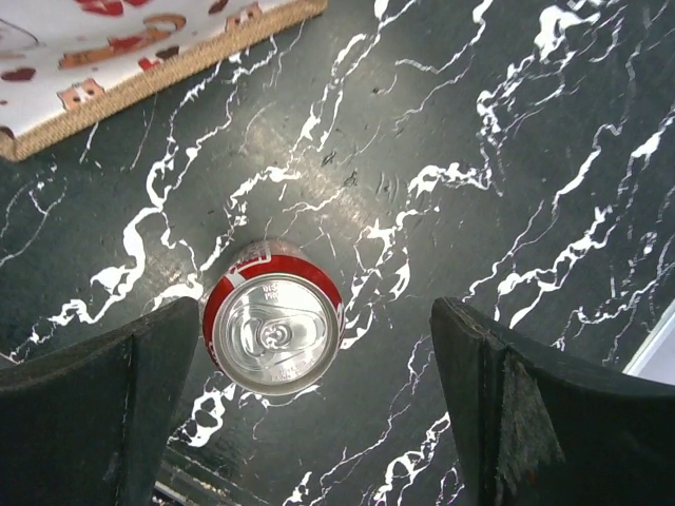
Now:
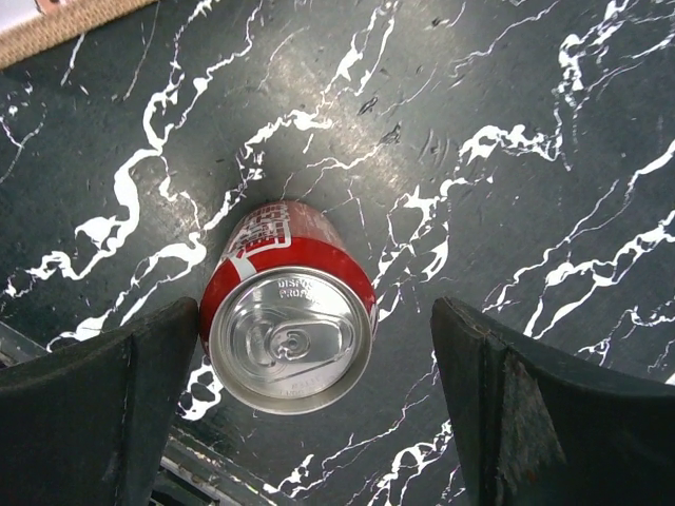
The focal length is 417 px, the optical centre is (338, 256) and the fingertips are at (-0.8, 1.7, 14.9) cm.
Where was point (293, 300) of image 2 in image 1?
[276, 300]
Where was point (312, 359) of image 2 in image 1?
[294, 347]
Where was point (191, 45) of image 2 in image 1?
[183, 124]
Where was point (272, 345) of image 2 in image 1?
[261, 337]
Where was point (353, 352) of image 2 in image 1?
[326, 342]
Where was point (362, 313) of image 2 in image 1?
[330, 310]
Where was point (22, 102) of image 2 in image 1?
[48, 178]
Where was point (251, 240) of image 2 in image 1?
[241, 262]
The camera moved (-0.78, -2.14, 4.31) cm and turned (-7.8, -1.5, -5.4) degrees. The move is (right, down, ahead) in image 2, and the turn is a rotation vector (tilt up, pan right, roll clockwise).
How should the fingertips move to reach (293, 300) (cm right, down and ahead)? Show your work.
Same point in image 1: (276, 300)
Lens distortion: small
Without the rotation = (276, 300) rotated by (7.8, 1.5, 5.4) degrees = (286, 238)
Parallax in y = 238 - 300 = -62 px
Pixels from centre = 238 - 256 = -18 px
Depth = (focal length · move down - pixels from centre · move ahead) / parallax = (417 · (-2.14) - (-18) · 4.31) / (-62) = (-892.38 - (-77.58)) / (-62) = -814.8 / (-62) = 13.1 cm
Right of the camera = (x - centre x) · depth / focal length = (293 - 338) · 13.1 / 417 = -1.4 cm
Down from the camera = (y - centre y) · depth / focal length = (300 - 256) · 13.1 / 417 = 1.4 cm
From the fingertips = (right, down, depth) - fingertips = (-1.4, 1.4, 13.1) - (-0.8, 1.7, 14.9) = (-0.6, -0.3, -1.8) cm
Between the fingers? maybe
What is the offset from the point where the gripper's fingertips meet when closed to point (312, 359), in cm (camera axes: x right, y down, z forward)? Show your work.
Same point in image 1: (294, 347)
Lens distortion: small
Without the rotation = (294, 347) rotated by (7.8, 1.5, 5.4) degrees = (300, 285)
Parallax in y = 285 - 359 = -74 px
Pixels from centre = 285 - 256 = 29 px
Depth = (focal length · move down - pixels from centre · move ahead) / parallax = (417 · (-2.14) - 29 · 4.31) / (-74) = (-892.38 - 124.99) / (-74) = -1017.37 / (-74) = 13.7 cm
Right of the camera = (x - centre x) · depth / focal length = (312 - 338) · 13.7 / 417 = -0.9 cm
Down from the camera = (y - centre y) · depth / focal length = (359 - 256) · 13.7 / 417 = 3.4 cm
From the fingertips = (right, down, depth) - fingertips = (-0.9, 3.4, 13.7) - (-0.8, 1.7, 14.9) = (-0.1, 1.7, -1.2) cm
Between the fingers? yes
